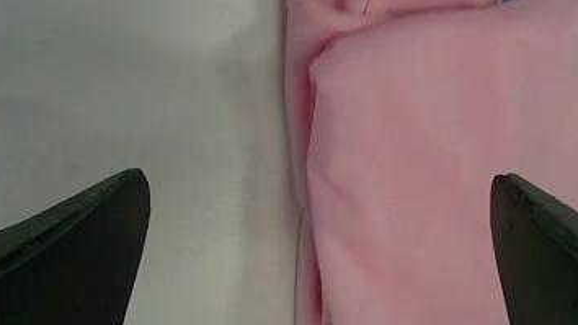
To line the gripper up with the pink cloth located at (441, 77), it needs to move 45 mm right.
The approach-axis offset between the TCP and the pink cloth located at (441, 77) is 100 mm.
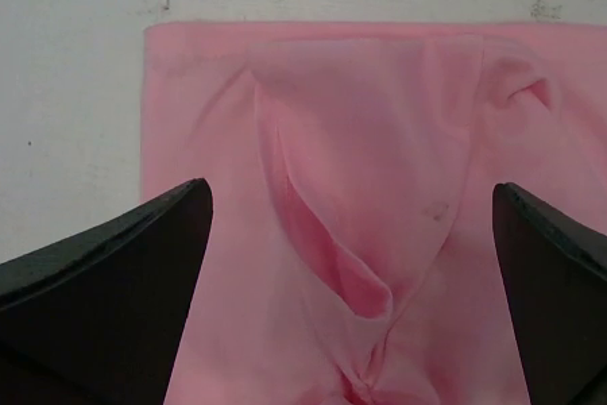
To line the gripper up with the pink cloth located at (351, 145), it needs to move 6 mm left.
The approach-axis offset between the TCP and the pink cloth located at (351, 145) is 75 mm.
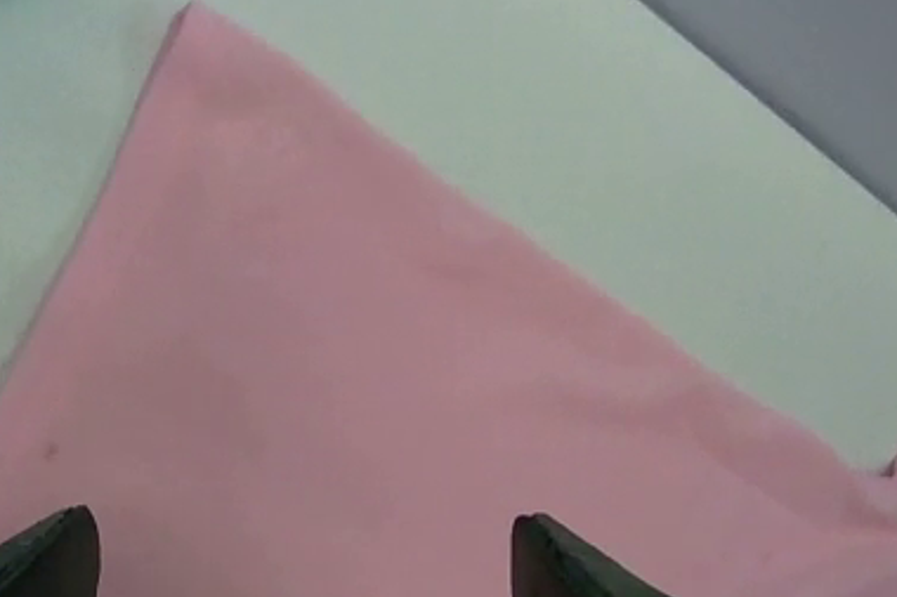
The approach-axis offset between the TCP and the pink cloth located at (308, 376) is 115 mm.
